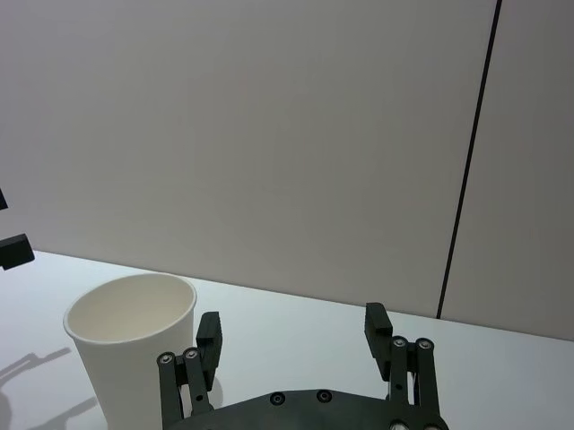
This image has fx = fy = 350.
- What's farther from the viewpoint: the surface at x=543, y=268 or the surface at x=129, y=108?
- The surface at x=129, y=108.
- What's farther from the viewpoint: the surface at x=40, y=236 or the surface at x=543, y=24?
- The surface at x=40, y=236.
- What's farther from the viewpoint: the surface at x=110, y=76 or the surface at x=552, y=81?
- The surface at x=110, y=76.
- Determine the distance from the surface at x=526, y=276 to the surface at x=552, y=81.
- 0.203 m.
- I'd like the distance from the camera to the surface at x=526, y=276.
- 0.386 m.
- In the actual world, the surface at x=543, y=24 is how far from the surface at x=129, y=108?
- 0.442 m.
